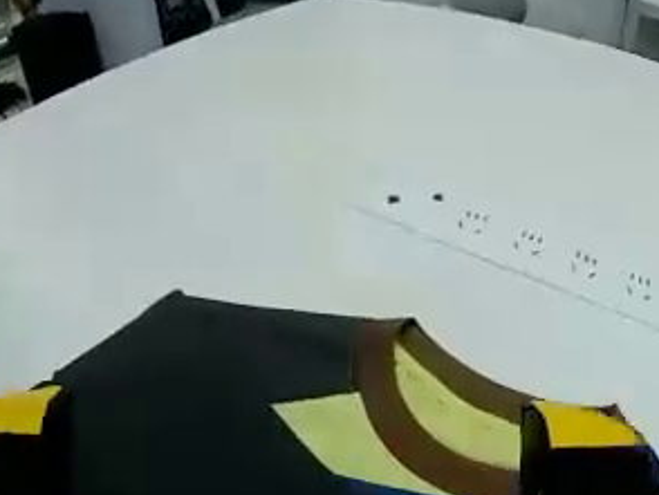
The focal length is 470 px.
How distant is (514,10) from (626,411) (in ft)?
6.083

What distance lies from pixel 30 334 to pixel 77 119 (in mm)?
321

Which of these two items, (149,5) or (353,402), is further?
(149,5)

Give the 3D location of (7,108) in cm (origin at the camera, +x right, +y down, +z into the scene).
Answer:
(-184.6, -75.9, 217.9)

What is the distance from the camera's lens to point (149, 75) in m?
0.564

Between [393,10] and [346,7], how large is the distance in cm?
9.0

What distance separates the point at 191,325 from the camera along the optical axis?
24.6 cm

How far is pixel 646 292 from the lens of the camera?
0.262 m

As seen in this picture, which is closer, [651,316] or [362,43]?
[651,316]

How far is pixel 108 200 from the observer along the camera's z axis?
349 millimetres

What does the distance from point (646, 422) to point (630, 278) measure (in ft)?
0.358

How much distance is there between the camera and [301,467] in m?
0.188

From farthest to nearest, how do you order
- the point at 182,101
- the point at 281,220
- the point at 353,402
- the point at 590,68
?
1. the point at 590,68
2. the point at 182,101
3. the point at 281,220
4. the point at 353,402

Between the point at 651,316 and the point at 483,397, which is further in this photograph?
the point at 651,316

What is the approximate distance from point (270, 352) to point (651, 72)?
70.8 centimetres

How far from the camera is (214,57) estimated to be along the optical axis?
1.994 feet

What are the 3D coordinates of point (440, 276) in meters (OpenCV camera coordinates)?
(0.068, 0.019, 0.284)

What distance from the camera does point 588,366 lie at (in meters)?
0.227

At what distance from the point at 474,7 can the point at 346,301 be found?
1667 millimetres

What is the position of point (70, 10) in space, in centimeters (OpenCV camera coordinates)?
(-134.1, -121.8, 196.7)

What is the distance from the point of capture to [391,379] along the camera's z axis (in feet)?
0.739

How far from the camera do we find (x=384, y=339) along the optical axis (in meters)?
0.242

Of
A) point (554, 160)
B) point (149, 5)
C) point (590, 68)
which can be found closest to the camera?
point (554, 160)
